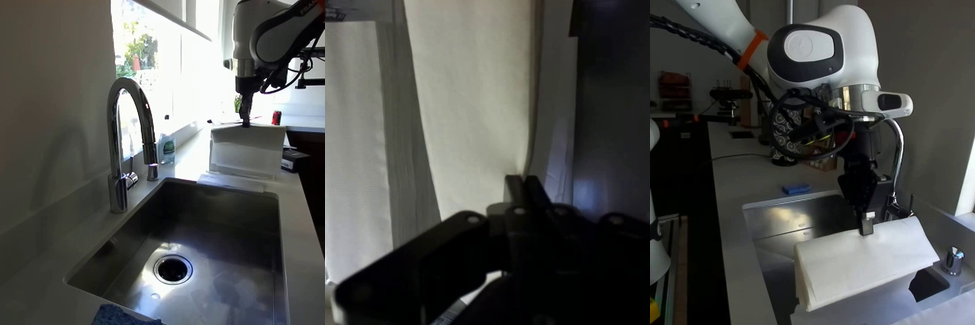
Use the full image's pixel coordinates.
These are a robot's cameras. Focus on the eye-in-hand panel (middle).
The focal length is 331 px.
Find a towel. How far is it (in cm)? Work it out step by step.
Pixel: (472, 90)
Endpoints: (420, 109), (534, 109)
Apparent span = 534 - 420 = 114 px
Physical span ≈ 6.1 cm
Distance from the camera = focal length × physical span / apparent span = 331 × 6.1 / 114 = 17.7 cm
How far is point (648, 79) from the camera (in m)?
0.458
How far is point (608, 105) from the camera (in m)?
0.477
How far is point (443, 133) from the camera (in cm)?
18.0
